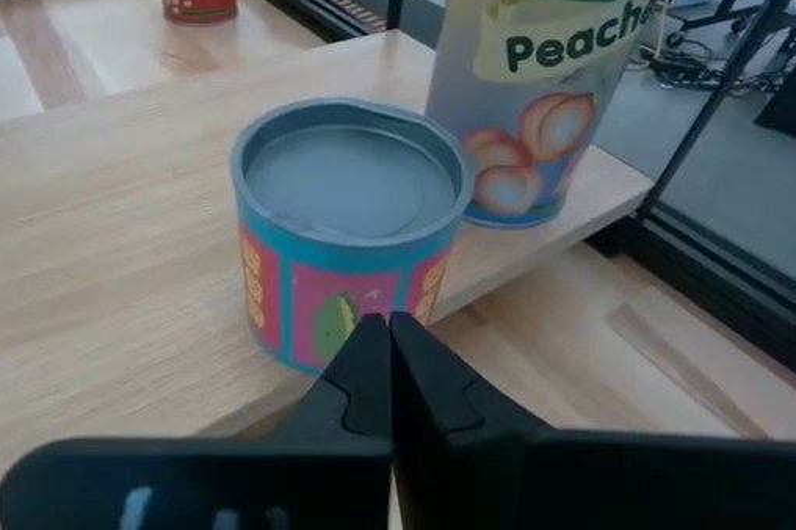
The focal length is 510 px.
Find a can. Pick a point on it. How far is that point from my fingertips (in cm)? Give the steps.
Where the fingertips would meet: pixel (382, 337), depth: about 10.9 cm
Can: pixel (541, 21), depth: about 15.4 cm
Forward = object depth - fingertip depth = 15.4 - 10.9 = 4.5 cm
Right of the fingertips: about 5.3 cm
Down from the fingertips: about -8.8 cm
Straight-line distance = sqrt(forward^2 + right^2 + down^2) = sqrt(4.5^2 + 5.3^2 + (-8.8)^2) = 11.2 cm
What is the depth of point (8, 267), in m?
0.180
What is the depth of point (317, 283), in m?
0.129
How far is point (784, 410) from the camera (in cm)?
20.0
